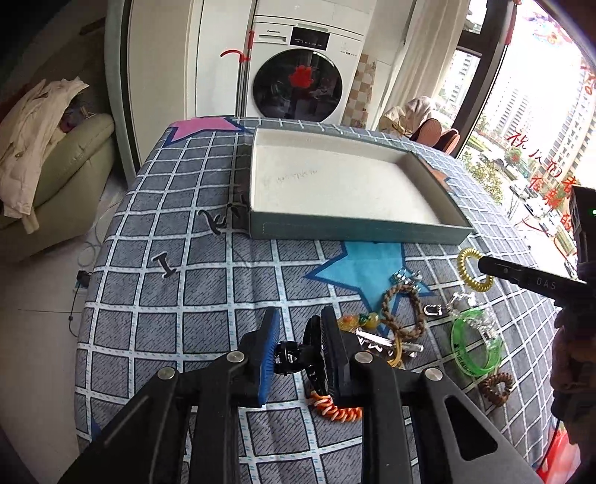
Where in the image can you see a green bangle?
[475,346]

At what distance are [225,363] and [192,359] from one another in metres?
0.093

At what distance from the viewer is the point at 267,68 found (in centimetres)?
88.2

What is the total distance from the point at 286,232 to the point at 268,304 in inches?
2.80

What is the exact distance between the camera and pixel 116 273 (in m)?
0.166

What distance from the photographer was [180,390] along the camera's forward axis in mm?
61

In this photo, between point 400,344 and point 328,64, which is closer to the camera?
point 400,344

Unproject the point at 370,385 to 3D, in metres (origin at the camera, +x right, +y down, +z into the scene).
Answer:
(0.023, 0.042, 0.063)

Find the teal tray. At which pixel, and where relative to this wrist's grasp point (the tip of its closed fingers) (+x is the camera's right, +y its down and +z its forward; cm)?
(353,227), offset (5.2, -6.1, 8.8)

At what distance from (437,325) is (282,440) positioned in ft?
0.576

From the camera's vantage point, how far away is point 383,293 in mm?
204

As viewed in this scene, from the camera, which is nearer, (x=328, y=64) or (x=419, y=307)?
(x=419, y=307)

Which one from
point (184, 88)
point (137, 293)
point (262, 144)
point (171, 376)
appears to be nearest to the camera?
point (171, 376)

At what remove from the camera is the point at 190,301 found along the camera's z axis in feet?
0.552

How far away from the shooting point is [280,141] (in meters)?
0.339

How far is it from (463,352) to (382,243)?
0.485 feet

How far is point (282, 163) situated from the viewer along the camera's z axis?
1.015ft

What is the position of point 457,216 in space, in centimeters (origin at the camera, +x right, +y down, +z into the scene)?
(23.3, -5.6, 28.2)

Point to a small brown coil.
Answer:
(496, 387)

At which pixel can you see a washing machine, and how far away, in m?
(298, 74), 0.936 m

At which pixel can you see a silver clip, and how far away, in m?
(387, 340), 0.170 m

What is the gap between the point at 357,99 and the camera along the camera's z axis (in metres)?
1.165

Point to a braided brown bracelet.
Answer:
(403, 308)
